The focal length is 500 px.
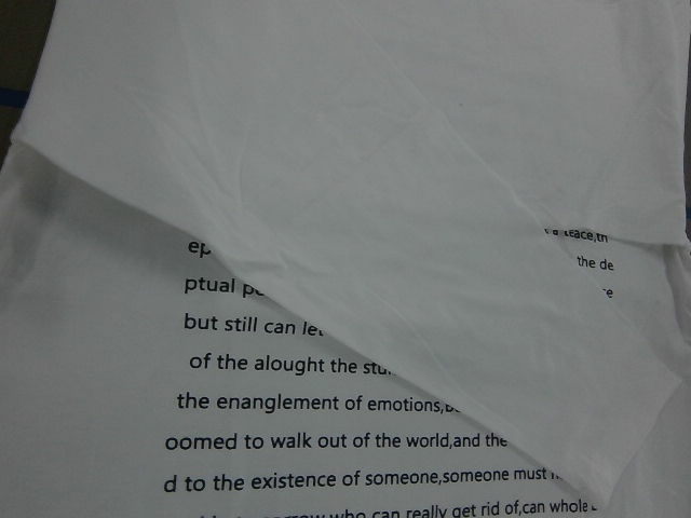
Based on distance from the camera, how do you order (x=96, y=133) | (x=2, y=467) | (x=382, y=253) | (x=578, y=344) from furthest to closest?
(x=578, y=344)
(x=382, y=253)
(x=96, y=133)
(x=2, y=467)

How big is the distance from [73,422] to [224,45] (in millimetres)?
238

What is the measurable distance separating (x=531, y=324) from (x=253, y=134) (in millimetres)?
236

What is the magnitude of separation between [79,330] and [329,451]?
161 mm

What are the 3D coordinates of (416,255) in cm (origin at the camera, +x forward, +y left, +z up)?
(34.2, -4.8, 0.5)

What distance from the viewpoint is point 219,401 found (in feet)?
0.96

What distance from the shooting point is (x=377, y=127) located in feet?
1.13

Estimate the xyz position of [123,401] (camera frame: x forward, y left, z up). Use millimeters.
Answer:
(276, 122, -77)

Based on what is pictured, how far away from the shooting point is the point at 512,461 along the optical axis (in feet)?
1.15

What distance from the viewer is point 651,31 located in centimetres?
44.2

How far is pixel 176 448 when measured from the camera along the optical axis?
0.28 meters

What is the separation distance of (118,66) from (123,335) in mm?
157

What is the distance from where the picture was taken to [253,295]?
12.00 inches

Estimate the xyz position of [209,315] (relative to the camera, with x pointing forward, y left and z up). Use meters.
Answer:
(0.296, 0.080, -0.032)

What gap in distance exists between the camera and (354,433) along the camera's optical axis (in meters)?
0.32

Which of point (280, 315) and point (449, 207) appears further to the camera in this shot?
point (449, 207)

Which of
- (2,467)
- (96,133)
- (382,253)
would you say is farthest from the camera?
(382,253)

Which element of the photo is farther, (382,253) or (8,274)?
(382,253)

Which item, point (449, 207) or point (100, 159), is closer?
point (100, 159)

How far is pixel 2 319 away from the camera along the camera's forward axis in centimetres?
26.2

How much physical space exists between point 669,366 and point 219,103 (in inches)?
15.66

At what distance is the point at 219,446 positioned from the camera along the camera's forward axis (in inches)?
11.38

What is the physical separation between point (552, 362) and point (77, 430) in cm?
31.1
